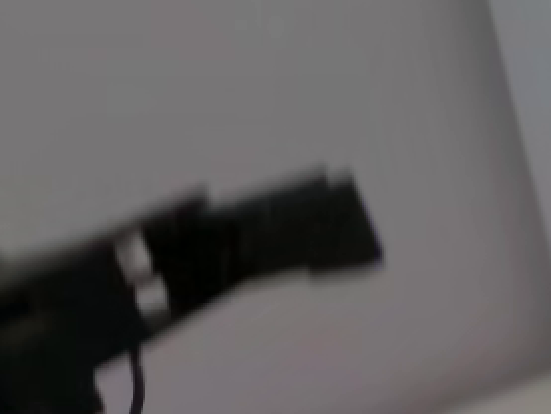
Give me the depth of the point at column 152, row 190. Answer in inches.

27.7 in

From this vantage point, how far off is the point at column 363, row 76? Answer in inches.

28.9 in

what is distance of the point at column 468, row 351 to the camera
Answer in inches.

30.9 in

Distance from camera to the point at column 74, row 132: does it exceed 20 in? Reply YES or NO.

YES

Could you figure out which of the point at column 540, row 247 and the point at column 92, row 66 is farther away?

the point at column 540, row 247

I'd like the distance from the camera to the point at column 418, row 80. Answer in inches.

29.4 in

